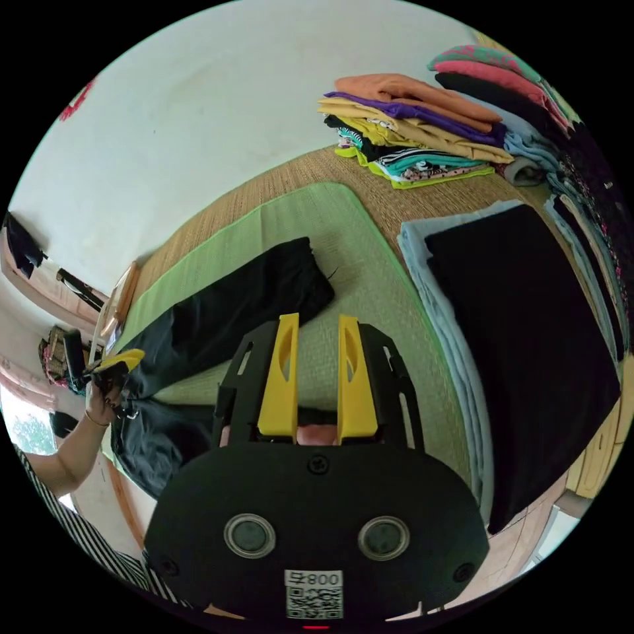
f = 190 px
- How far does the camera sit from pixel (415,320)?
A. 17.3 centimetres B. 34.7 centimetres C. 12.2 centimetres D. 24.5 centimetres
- D
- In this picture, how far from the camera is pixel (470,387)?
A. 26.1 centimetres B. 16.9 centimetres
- B
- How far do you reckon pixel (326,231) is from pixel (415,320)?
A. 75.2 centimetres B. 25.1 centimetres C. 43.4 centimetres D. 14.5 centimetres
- B
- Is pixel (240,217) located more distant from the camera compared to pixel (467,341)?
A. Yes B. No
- A
